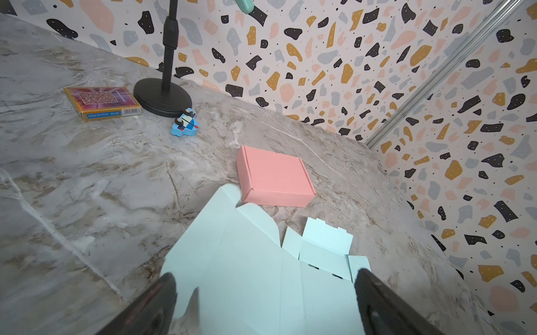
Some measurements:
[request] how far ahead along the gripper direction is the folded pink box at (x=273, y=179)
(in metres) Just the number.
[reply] 0.260
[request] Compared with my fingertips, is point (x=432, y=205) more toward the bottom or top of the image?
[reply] top
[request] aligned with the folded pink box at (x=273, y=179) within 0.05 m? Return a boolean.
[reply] false
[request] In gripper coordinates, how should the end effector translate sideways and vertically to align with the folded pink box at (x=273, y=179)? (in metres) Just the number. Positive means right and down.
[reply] 0.019, 0.081
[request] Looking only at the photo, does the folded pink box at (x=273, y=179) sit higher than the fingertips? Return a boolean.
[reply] true
